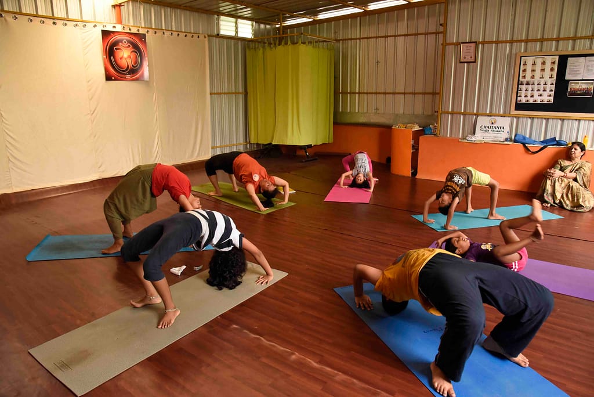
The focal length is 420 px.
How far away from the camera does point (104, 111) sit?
7.59 m

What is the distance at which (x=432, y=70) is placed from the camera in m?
8.91

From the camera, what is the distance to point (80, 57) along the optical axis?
7137mm

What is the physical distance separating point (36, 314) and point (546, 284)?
4.50 metres

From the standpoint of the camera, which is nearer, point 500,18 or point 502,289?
point 502,289

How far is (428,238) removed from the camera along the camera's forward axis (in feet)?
16.7

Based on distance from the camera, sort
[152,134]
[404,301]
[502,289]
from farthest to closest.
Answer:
[152,134], [404,301], [502,289]

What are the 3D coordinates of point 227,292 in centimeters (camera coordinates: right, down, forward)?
(-63, 84, 377)

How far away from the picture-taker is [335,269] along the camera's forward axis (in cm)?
427

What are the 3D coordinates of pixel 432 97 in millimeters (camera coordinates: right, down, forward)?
(2920, -2170, 9023)

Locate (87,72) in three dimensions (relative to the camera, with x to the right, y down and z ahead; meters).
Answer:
(-3.64, -2.18, 7.27)

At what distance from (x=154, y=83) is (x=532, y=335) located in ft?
25.5

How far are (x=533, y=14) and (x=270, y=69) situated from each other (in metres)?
5.37

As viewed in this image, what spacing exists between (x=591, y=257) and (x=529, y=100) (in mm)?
3647

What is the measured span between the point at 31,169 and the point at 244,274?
4877 mm

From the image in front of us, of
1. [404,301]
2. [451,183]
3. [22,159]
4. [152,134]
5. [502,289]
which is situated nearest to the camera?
[502,289]

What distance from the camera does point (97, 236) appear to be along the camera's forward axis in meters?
5.18

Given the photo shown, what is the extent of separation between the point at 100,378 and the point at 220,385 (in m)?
0.79

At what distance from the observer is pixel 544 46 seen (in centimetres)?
693

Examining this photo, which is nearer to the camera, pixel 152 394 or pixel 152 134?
pixel 152 394

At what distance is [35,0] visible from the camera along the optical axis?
6.61 meters

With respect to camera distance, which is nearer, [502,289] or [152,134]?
[502,289]

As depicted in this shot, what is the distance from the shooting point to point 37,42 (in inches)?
260
